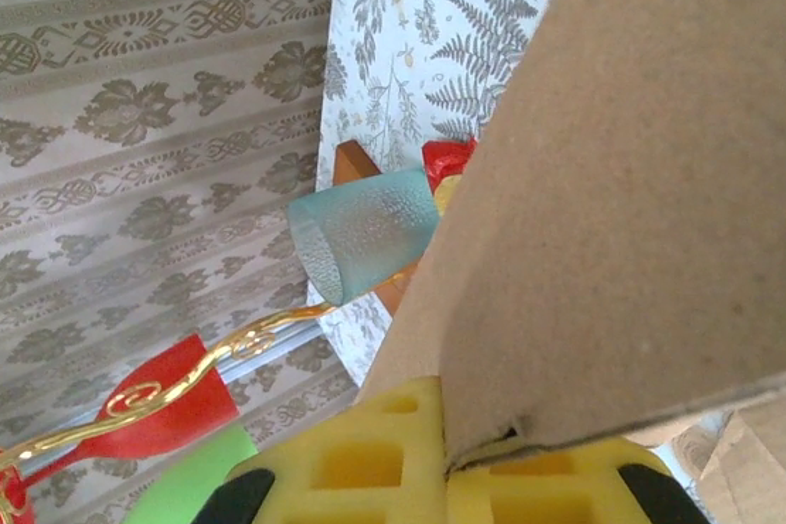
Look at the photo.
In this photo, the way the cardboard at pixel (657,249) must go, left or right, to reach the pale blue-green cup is left.
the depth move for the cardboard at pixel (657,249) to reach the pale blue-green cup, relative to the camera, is farther
